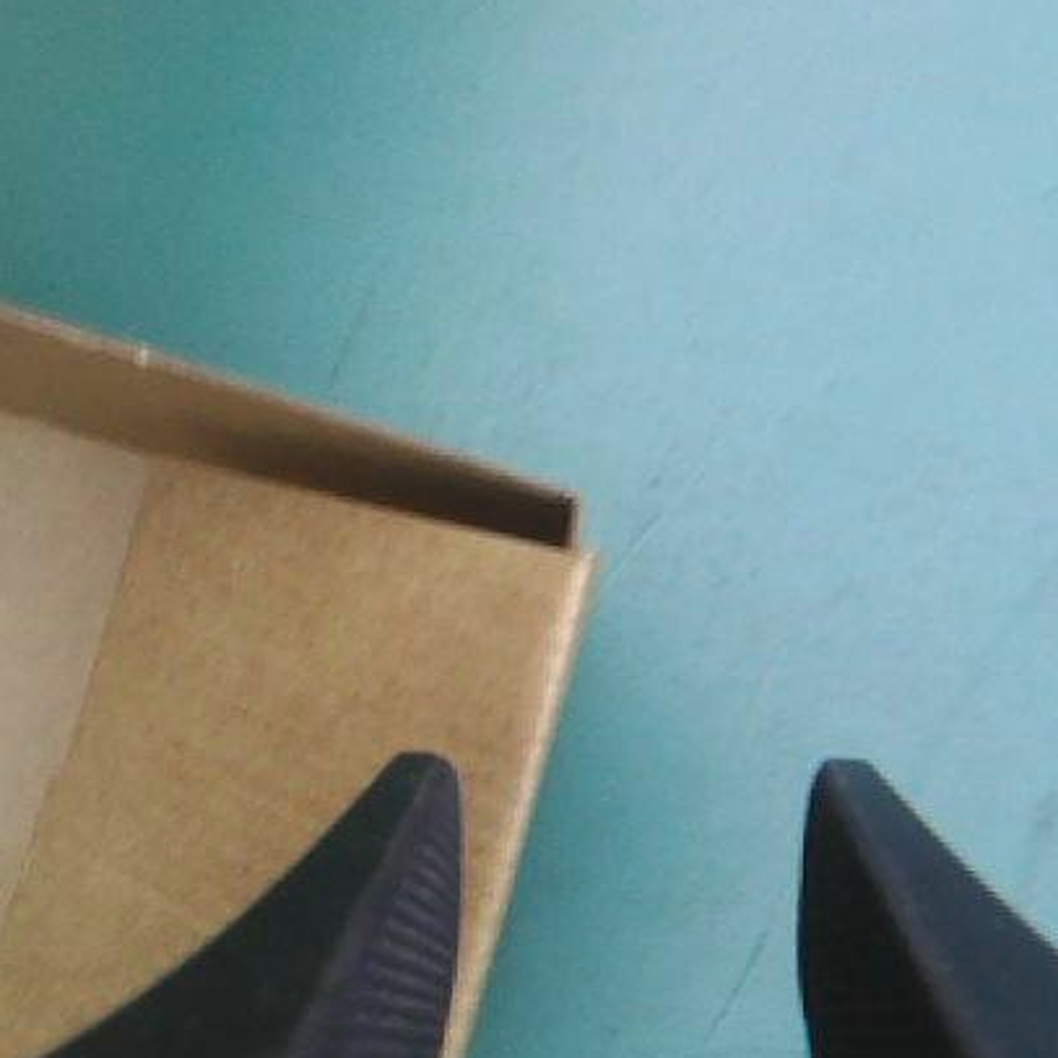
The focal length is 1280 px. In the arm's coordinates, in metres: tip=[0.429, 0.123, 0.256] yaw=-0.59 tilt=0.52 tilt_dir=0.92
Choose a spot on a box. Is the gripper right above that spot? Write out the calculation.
Box: pixel (128, 609)
Where the gripper would land: (593, 772)
Offset right in the picture ≈ -0.105 m
Offset up in the picture ≈ 0.034 m
Picture right, in the arm's axes = (cos(yaw), sin(yaw)) = (cos(-0.59), sin(-0.59)) = (0.831, -0.556)
Picture up, in the arm's axes = (-sin(yaw), cos(yaw)) = (0.556, 0.831)
Move = offset right × picture right + offset up × picture up = -0.105 × (0.831, -0.556) + 0.034 × (0.556, 0.831) = (-0.068, 0.087) m
Target = tip + move = (0.429, 0.123) + (-0.068, 0.087) = (0.361, 0.210) m
Length of the move = √((-0.068)² + 0.087²) = 0.110 m
Lined up (within 0.02 m)? 0.110 ≥ 0.02, so no
